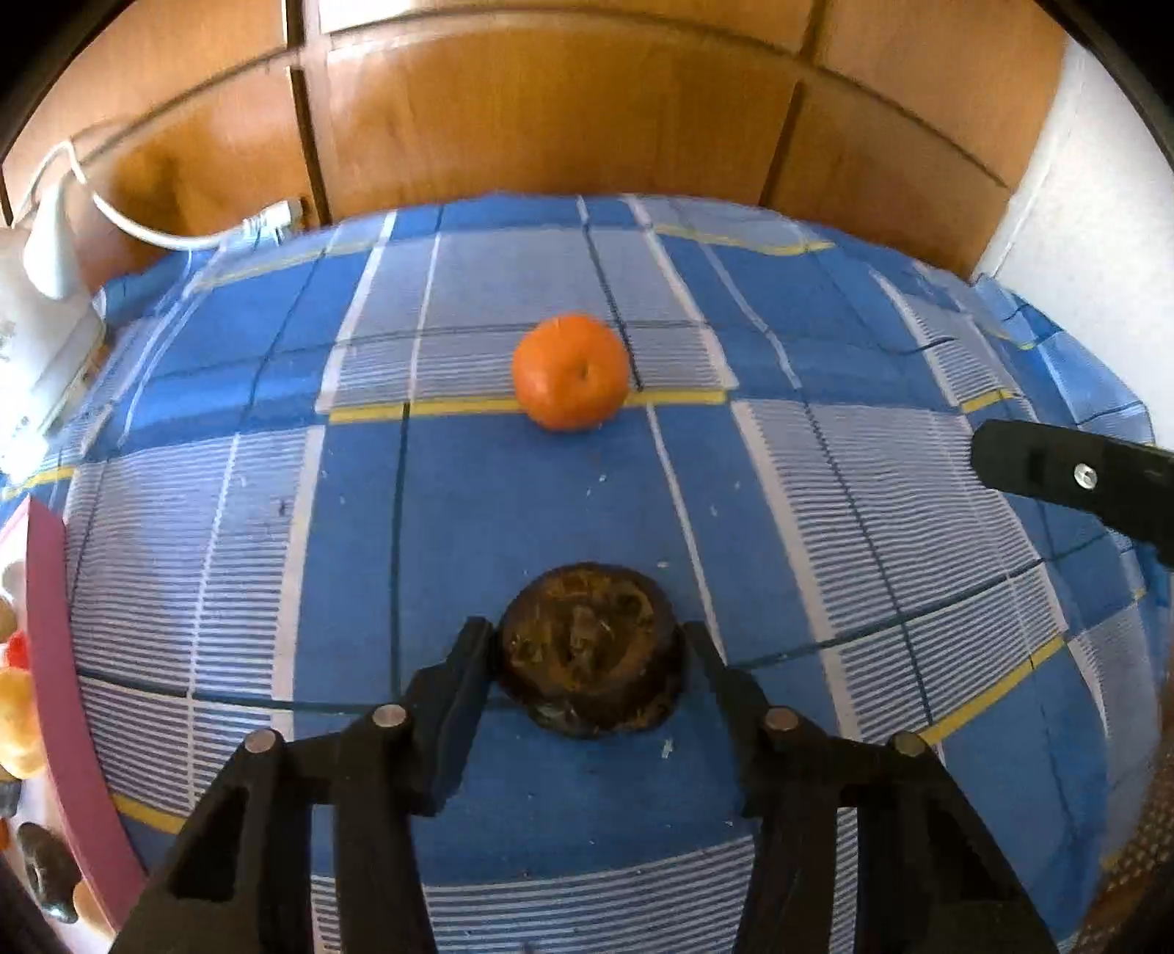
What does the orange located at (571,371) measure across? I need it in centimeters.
4.1 cm or so.

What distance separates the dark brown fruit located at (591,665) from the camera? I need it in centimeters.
Close to 10.0 cm.

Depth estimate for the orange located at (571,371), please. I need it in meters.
It's roughly 0.142 m from the lens.

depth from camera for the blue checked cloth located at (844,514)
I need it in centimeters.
It's roughly 15.9 cm from the lens.

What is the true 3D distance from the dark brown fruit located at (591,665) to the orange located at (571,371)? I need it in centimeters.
Approximately 9.1 cm.

